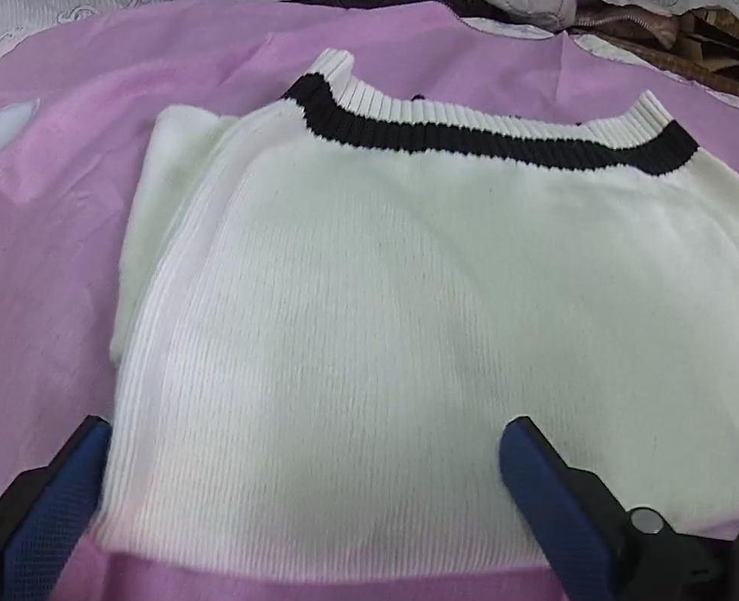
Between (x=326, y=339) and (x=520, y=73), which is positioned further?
(x=520, y=73)

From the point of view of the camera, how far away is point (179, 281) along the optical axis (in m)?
0.142

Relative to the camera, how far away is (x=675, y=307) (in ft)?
0.530

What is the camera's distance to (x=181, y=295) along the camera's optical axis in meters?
0.141

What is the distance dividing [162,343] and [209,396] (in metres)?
0.022

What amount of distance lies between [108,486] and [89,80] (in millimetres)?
261

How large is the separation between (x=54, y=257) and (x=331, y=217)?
114 mm

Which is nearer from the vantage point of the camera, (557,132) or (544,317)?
(544,317)

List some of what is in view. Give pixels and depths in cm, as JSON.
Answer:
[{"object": "white sweater", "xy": [389, 289], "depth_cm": 15.6}]

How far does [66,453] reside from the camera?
0.083m

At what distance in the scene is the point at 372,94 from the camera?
9.93 inches

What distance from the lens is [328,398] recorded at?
0.432 feet

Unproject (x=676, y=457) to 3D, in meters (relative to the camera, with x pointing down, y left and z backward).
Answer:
(0.050, -0.101, -0.121)

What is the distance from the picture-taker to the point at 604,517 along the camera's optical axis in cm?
7.3

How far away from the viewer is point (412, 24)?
1.206 ft

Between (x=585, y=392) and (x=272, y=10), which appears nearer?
(x=585, y=392)

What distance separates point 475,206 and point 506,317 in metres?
0.064

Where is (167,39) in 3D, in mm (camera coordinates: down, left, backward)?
(-236, 174, -342)
